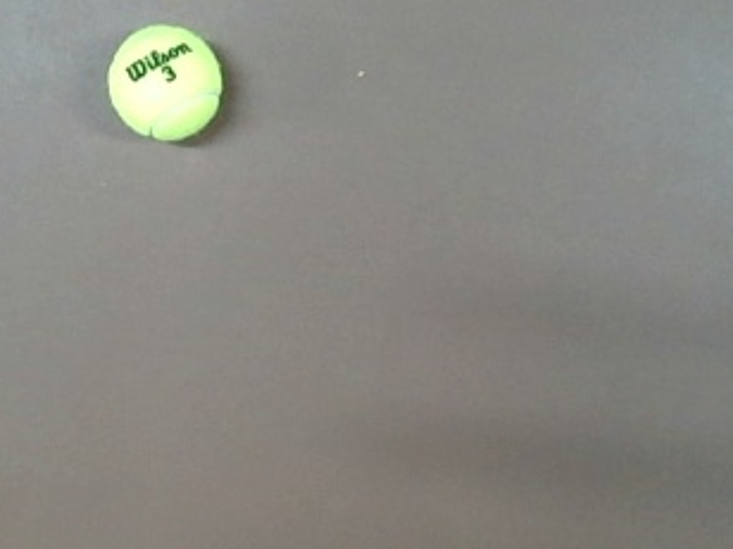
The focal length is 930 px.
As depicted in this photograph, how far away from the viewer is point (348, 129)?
611 mm

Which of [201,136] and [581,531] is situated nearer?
[201,136]

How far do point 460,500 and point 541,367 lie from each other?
0.11m

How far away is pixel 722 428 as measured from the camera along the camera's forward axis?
2.151ft

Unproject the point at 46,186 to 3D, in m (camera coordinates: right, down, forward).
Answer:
(-0.213, -0.059, 0.602)

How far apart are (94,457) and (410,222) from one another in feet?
0.90

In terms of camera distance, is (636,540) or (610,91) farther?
(636,540)

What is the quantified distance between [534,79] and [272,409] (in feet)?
0.91

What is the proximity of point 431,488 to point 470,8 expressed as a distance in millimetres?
322

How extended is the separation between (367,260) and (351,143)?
0.08 metres

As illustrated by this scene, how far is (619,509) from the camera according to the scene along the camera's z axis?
2.161 ft

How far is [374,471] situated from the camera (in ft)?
2.11

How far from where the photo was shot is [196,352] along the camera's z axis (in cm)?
62.3

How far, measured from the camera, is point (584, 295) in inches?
25.08

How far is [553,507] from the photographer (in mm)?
655

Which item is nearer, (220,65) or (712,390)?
(220,65)

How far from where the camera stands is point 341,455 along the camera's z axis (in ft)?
2.10

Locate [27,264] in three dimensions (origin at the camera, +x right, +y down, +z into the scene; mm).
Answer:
(-229, -7, 607)

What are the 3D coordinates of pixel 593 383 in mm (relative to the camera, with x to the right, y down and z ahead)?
(154, 76, 645)

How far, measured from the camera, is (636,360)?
0.65 metres

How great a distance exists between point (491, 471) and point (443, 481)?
34 millimetres
